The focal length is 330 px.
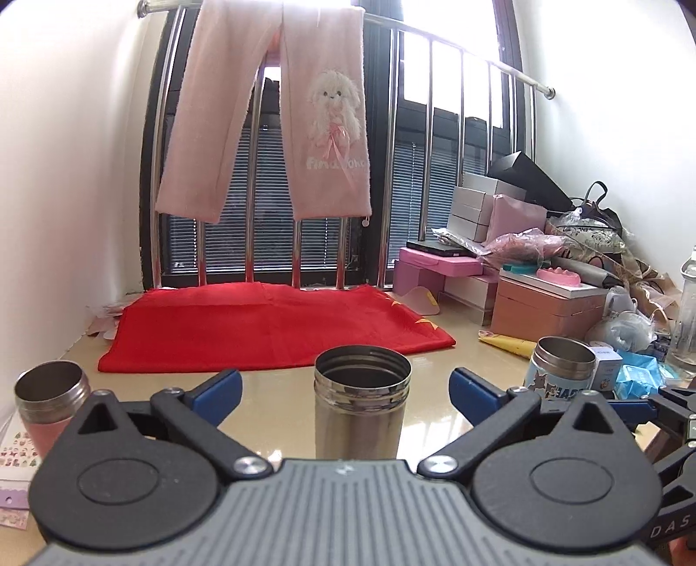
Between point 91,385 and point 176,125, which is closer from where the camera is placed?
point 91,385

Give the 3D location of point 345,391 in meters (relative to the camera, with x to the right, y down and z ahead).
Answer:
(-0.001, 0.057, 0.180)

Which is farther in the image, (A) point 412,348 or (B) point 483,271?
(B) point 483,271

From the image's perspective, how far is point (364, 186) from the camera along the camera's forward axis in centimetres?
79.7

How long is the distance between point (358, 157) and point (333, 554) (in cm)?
82.3

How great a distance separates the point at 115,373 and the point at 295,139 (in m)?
0.654

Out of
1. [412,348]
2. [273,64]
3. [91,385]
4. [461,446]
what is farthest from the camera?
[273,64]

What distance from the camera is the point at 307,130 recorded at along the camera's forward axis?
0.733 m

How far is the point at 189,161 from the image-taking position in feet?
2.118

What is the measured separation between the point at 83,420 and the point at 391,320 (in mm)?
674

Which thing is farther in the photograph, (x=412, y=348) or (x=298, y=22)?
(x=298, y=22)

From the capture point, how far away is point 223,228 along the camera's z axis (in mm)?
863

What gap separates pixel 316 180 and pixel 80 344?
2.141 feet

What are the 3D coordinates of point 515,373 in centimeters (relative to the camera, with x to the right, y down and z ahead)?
(28.9, 14.0, 49.5)

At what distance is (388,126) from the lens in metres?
0.875

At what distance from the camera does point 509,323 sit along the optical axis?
0.620m

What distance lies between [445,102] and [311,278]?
2.489 ft

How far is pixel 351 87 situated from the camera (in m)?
0.720

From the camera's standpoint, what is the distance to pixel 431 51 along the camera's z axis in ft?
2.735

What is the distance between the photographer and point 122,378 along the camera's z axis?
403mm

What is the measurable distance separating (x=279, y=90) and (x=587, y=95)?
1.190 m

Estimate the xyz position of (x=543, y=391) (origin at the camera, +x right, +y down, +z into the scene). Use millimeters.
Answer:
(210, 106, 291)

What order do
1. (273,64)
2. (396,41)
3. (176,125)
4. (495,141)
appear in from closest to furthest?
(176,125) < (273,64) < (396,41) < (495,141)
